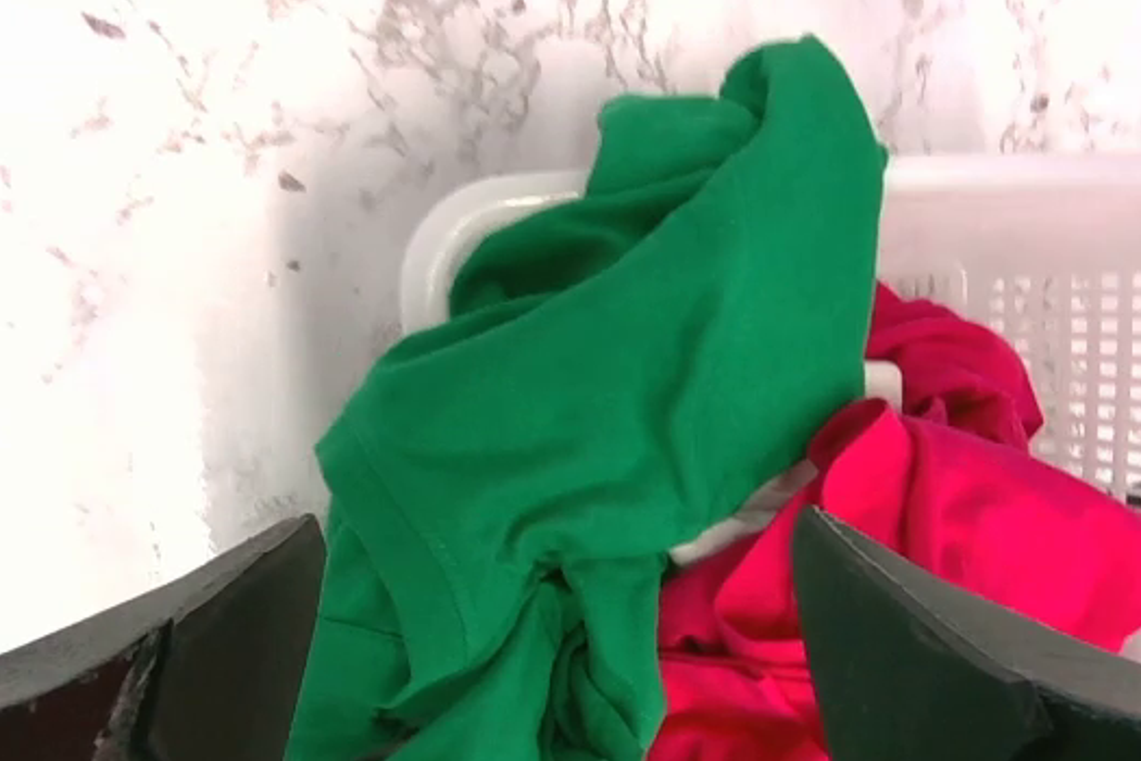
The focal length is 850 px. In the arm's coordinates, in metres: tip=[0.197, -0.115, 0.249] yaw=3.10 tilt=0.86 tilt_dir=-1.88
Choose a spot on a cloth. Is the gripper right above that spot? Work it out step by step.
Cloth: at (518, 464)
Going straight down, the gripper lands at: (449, 471)
Error right in the image ≈ 0.021 m
Error up in the image ≈ 0.002 m
Image right, in the arm's axes = (cos(yaw), sin(yaw)) = (cos(3.10), sin(3.10)) = (-0.999, 0.042)
Image up, in the arm's axes = (-sin(yaw), cos(yaw)) = (-0.042, -0.999)
Move = error right × image right + error up × image up = 0.021 × (-0.999, 0.042) + 0.002 × (-0.042, -0.999) = (-0.021, -0.001) m
Goal = tip + move = (0.197, -0.115) + (-0.021, -0.001) = (0.176, -0.116) m
Length of the move = √((-0.021)² + (-0.001)²) = 0.021 m
Lined up (within 0.02 m)? 0.021 ≥ 0.02, so no
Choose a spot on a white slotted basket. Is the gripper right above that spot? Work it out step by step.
White slotted basket: at (1074, 253)
Going straight down, the gripper lands at: (449, 471)
Error right in the image ≈ 0.311 m
Error up in the image ≈ 0.087 m
Image right, in the arm's axes = (cos(yaw), sin(yaw)) = (cos(3.10), sin(3.10)) = (-0.999, 0.042)
Image up, in the arm's axes = (-sin(yaw), cos(yaw)) = (-0.042, -0.999)
Move = error right × image right + error up × image up = 0.311 × (-0.999, 0.042) + 0.087 × (-0.042, -0.999) = (-0.314, -0.074) m
Goal = tip + move = (0.197, -0.115) + (-0.314, -0.074) = (-0.117, -0.189) m
Length of the move = √((-0.314)² + (-0.074)²) = 0.323 m
Lined up (within 0.02 m)? 0.323 ≥ 0.02, so no
